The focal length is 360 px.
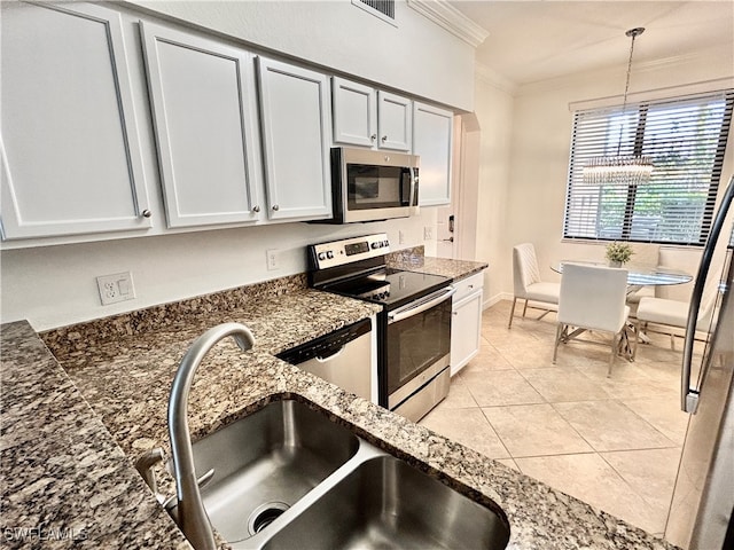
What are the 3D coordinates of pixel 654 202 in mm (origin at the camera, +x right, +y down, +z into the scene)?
(3037, -770, 3809)

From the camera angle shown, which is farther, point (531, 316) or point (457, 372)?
point (531, 316)

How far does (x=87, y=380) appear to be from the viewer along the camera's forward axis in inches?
45.6

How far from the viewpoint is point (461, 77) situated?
2783 mm

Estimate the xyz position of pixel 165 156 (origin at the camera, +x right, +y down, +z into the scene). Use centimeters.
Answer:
(-72, -43, 129)

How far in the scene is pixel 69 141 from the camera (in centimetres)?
109

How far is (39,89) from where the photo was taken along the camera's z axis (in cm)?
103

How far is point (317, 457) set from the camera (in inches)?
43.2

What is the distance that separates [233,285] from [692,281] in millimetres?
4023

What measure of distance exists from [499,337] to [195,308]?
307 centimetres

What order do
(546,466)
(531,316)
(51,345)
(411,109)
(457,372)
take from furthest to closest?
(531,316)
(457,372)
(411,109)
(546,466)
(51,345)

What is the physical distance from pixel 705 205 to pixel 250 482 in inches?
182

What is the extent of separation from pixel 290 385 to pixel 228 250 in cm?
98

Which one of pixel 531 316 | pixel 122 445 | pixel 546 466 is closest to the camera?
pixel 122 445

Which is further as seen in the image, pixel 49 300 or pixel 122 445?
pixel 49 300

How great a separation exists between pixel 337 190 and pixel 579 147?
3.63 meters

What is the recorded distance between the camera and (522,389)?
2811mm

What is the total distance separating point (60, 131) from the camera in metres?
1.07

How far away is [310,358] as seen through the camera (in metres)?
1.54

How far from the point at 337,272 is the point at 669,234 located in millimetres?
3654

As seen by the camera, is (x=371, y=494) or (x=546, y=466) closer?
(x=371, y=494)

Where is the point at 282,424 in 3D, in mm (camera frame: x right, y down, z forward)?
(-267, 473, 1140)

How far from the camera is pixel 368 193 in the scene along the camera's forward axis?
2.12 meters
